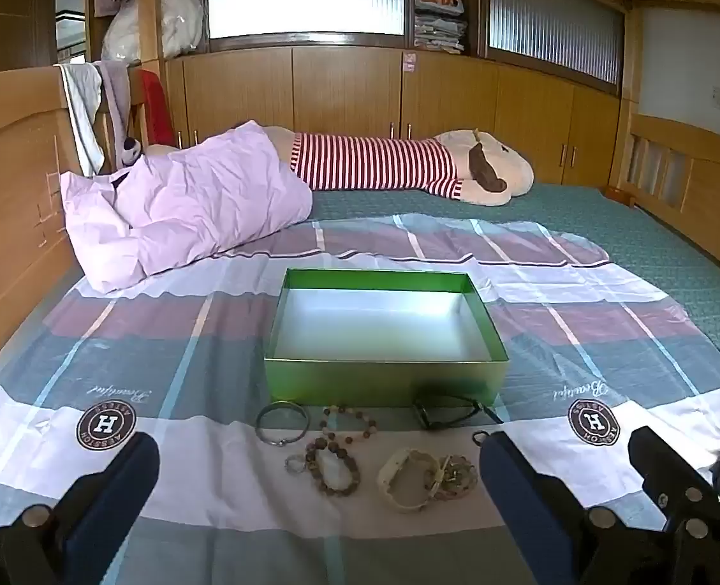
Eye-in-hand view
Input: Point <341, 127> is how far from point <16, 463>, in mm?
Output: 1353
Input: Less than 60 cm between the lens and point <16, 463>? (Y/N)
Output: Y.
